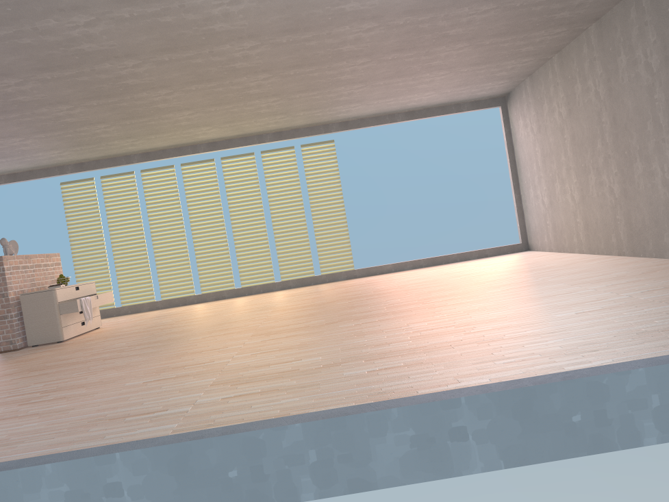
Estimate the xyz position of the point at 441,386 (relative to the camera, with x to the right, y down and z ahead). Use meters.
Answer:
(0.44, 0.56, 2.50)

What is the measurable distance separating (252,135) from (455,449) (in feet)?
26.9

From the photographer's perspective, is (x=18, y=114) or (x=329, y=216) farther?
(x=329, y=216)

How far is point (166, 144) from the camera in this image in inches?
361

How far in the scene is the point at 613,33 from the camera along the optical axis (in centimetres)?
596

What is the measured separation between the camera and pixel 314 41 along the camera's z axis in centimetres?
551

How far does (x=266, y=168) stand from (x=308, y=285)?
1.96 metres

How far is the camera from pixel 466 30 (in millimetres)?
5887

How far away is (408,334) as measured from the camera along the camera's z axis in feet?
12.6

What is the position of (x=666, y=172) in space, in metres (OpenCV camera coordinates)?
(2.98, -0.71, 5.43)

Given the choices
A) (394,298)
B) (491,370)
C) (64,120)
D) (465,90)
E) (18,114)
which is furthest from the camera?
(465,90)

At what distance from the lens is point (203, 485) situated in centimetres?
183

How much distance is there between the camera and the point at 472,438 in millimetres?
1835

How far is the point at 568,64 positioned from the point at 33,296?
6682mm

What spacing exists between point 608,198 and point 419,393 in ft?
16.7

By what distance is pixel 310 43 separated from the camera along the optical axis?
5551 mm

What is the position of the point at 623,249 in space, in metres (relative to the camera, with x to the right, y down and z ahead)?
(3.09, -0.01, 6.47)

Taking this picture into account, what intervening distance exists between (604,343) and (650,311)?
0.74 m

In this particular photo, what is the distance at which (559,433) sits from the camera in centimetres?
184

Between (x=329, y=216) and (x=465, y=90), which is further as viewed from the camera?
(x=329, y=216)

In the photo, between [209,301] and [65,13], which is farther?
[209,301]

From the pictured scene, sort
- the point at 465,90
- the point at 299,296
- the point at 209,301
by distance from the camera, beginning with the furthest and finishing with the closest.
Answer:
1. the point at 209,301
2. the point at 465,90
3. the point at 299,296

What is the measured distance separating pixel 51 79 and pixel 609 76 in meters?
5.39
